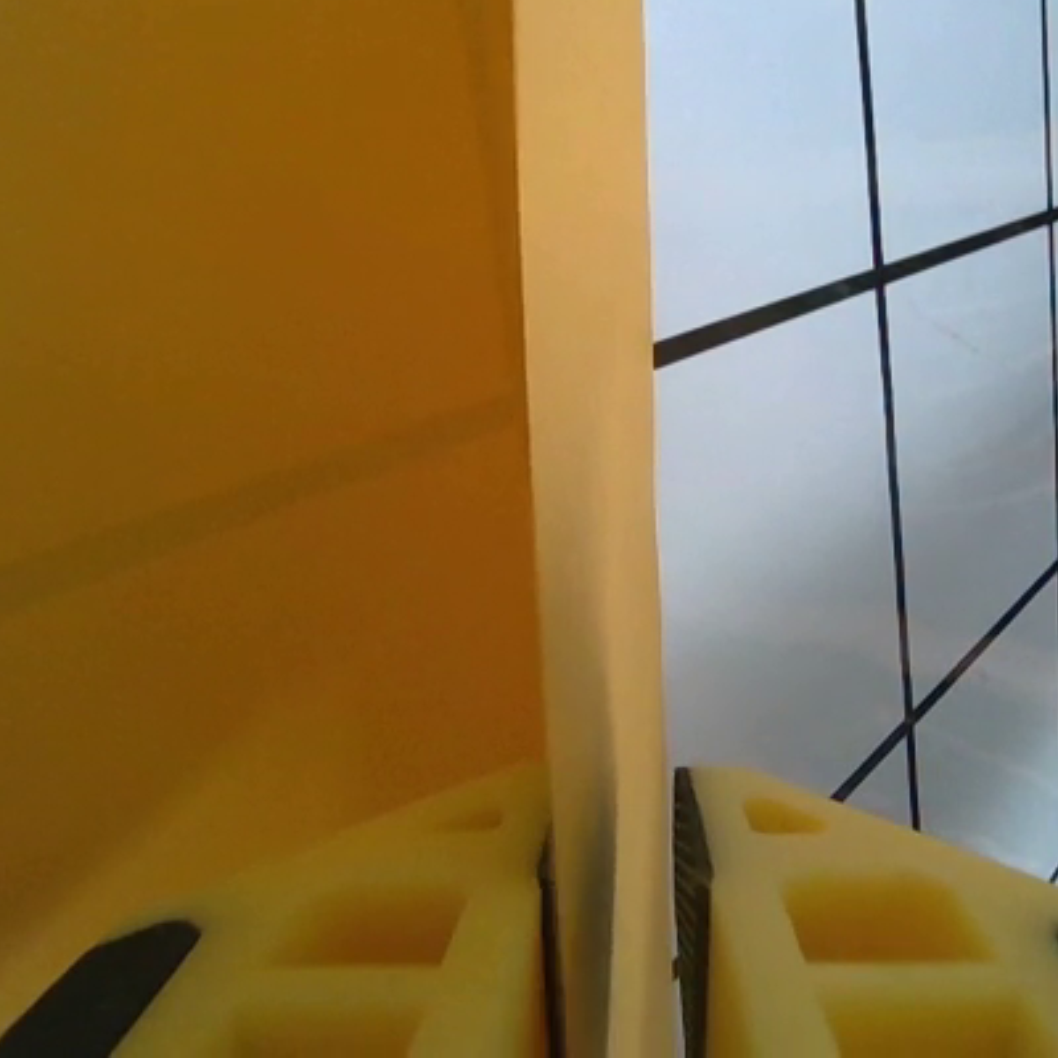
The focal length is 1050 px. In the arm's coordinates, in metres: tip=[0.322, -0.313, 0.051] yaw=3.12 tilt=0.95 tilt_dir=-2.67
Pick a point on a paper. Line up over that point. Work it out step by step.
Paper: pixel (173, 318)
Where the gripper would land: (351, 713)
Error right in the image ≈ -0.021 m
Error up in the image ≈ 0.045 m
Image right, in the arm's axes = (cos(yaw), sin(yaw)) = (cos(3.12), sin(3.12)) = (-1.000, 0.022)
Image up, in the arm's axes = (-sin(yaw), cos(yaw)) = (-0.022, -1.000)
Move = error right × image right + error up × image up = -0.021 × (-1.000, 0.022) + 0.045 × (-0.022, -1.000) = (0.020, -0.045) m
New position = tip + move = (0.322, -0.313) + (0.020, -0.045) = (0.342, -0.358) m
Length of the move = √(0.020² + (-0.045)²) = 0.049 m
Lined up before moving (within 0.02 m)? 0.049 ≥ 0.02, so no
